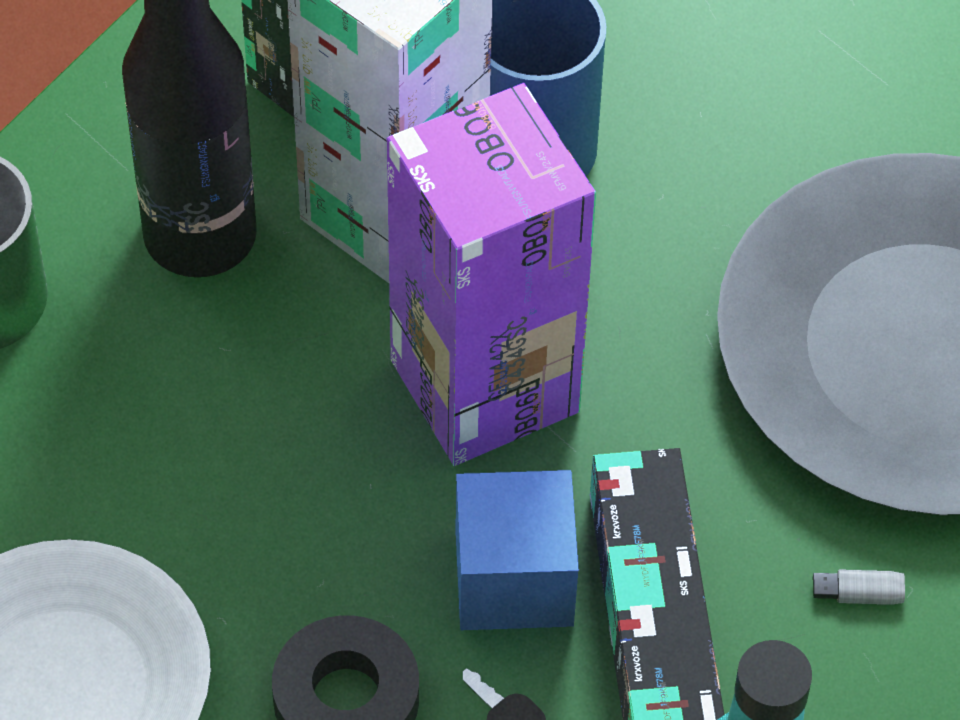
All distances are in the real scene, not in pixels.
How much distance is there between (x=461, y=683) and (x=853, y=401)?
0.256m

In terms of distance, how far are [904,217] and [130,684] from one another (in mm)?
479

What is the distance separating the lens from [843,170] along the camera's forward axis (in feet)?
5.529

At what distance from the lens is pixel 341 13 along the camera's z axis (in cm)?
150.9

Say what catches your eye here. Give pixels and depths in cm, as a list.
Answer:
- block (516,550): 151.6 cm

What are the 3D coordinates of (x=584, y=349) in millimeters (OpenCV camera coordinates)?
(52, -5, 1575)

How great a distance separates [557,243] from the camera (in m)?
1.485

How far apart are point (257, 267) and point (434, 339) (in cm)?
16.3

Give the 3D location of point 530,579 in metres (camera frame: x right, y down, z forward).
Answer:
(0.024, 0.104, 1.515)

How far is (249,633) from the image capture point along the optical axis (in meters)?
1.552

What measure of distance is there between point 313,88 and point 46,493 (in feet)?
0.794

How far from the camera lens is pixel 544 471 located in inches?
60.62

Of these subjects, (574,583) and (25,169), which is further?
(25,169)

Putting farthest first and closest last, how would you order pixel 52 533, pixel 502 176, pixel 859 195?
pixel 859 195 > pixel 52 533 > pixel 502 176

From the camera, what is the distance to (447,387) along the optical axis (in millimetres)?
1556

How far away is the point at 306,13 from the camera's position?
1533 mm

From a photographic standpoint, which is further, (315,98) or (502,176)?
(315,98)

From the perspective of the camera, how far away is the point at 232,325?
1651 mm
